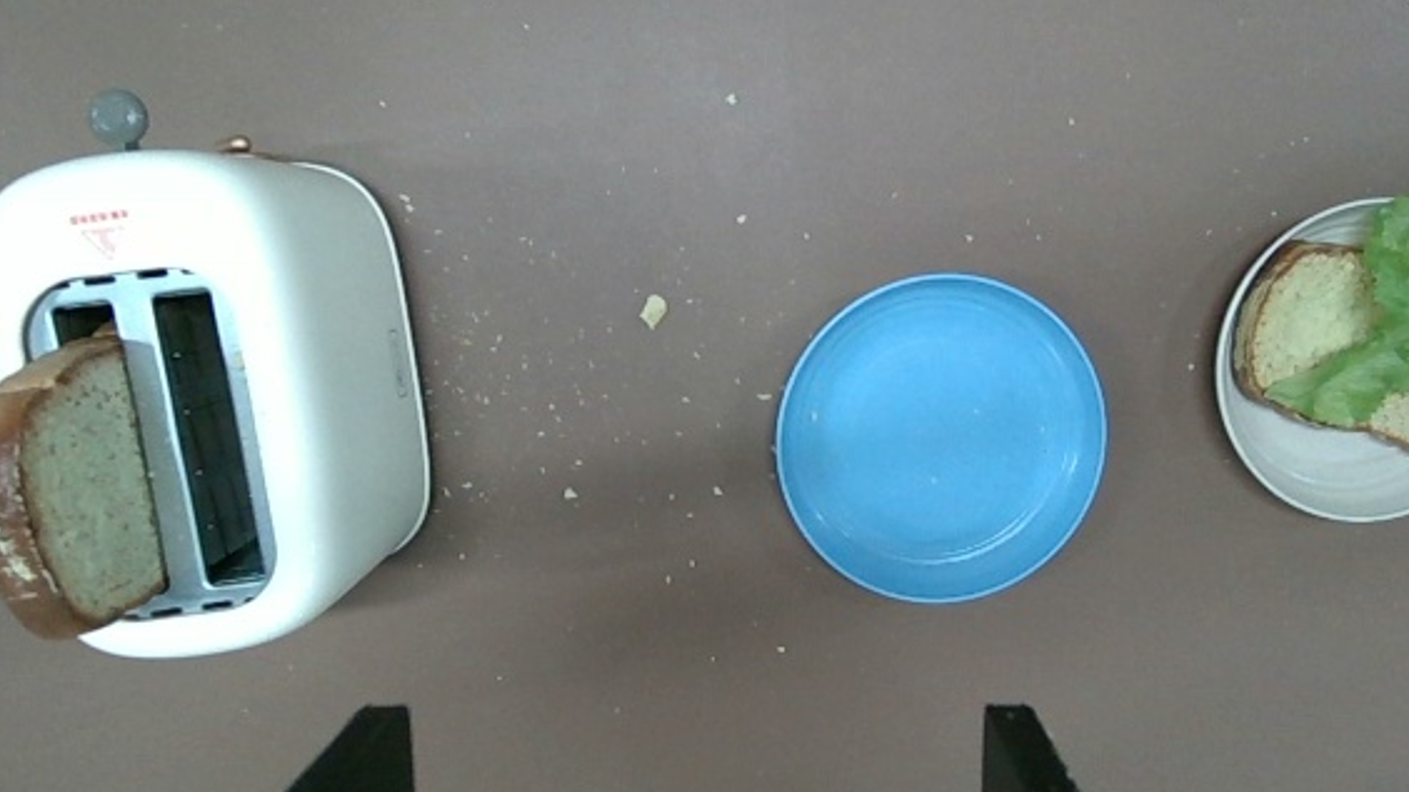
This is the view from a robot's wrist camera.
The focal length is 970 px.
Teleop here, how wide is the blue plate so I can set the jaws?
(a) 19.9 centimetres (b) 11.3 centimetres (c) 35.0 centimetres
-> (a) 19.9 centimetres
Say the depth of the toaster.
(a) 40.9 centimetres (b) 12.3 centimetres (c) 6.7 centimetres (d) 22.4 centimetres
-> (a) 40.9 centimetres
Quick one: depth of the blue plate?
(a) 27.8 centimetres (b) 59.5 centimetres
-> (b) 59.5 centimetres
